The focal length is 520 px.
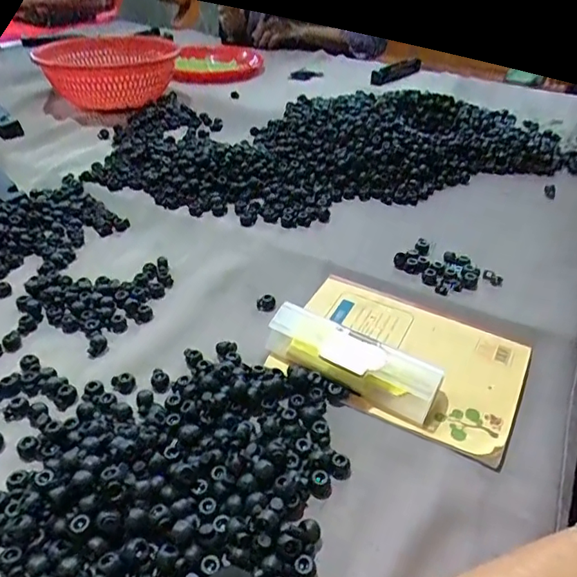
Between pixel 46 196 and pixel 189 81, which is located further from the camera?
pixel 189 81

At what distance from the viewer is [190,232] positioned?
64.1 centimetres

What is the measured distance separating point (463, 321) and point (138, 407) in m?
0.313

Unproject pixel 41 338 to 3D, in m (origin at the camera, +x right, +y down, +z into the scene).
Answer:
(-0.236, 0.048, 0.496)

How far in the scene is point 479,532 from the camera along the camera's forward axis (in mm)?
357

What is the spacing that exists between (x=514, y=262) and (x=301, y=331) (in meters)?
0.681

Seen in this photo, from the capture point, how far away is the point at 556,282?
3.501 ft

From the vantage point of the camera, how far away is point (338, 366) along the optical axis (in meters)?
0.434

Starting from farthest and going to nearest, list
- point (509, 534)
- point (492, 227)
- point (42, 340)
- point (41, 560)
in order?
1. point (492, 227)
2. point (42, 340)
3. point (509, 534)
4. point (41, 560)

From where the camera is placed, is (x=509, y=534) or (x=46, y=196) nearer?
(x=509, y=534)

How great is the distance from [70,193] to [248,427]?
1.567 ft

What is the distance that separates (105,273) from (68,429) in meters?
0.228

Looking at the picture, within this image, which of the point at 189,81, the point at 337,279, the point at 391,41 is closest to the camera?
the point at 337,279

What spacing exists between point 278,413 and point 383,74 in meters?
0.977

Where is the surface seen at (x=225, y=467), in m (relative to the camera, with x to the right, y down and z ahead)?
(-0.045, 0.128, 0.371)

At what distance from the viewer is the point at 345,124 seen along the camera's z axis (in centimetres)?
78.4

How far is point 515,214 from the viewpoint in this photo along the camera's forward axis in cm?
84.6

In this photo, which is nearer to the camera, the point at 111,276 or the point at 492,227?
the point at 111,276

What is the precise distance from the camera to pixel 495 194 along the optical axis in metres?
0.823

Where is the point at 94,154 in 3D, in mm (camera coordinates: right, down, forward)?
(-305, -211, 812)

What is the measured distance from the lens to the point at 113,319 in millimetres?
512

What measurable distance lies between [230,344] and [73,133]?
24.30 inches

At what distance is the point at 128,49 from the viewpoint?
1.046m
